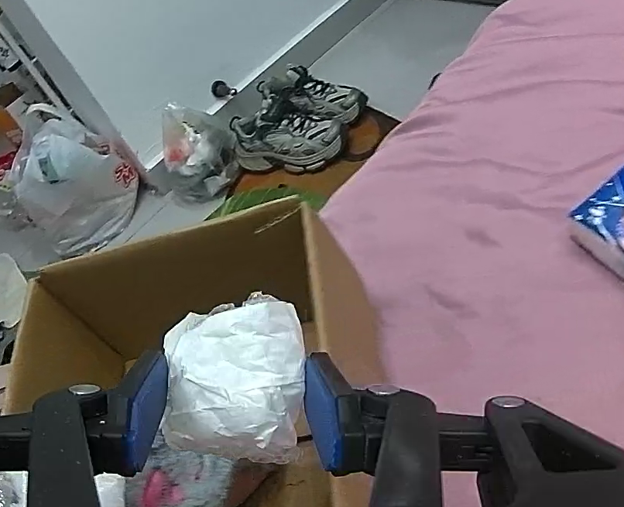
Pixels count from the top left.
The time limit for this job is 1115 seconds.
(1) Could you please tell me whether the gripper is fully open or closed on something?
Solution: Closed on something
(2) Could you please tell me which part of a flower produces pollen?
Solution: The anther
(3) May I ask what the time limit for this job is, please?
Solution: 1115 seconds
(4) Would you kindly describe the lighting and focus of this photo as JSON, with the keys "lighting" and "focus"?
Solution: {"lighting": "fairly even indoor light", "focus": "slightly soft"}
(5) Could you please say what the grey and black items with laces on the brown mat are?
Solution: They are a pair of sports shoes.
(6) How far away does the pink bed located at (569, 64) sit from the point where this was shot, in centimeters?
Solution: 38.0 cm.
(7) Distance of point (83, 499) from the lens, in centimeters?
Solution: 6.2 cm.
